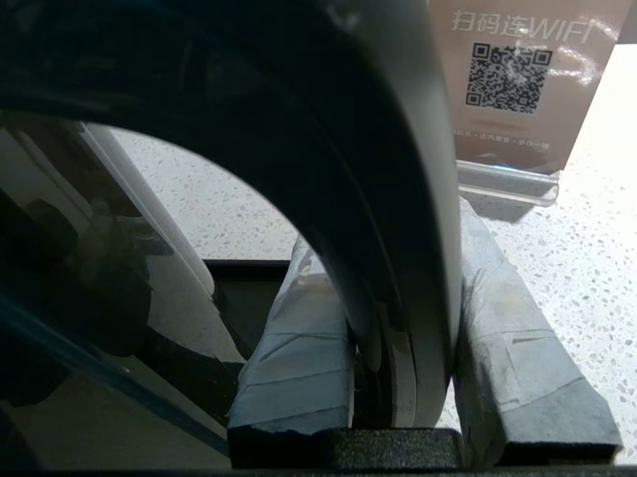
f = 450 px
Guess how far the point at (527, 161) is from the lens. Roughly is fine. It's 298 millimetres away.
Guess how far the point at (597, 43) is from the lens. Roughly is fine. It's 224 millimetres away.
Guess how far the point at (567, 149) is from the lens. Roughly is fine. It's 279 millimetres away.
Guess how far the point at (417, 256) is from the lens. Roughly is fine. It's 65 millimetres away.
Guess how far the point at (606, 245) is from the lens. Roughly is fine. It's 272 millimetres away.
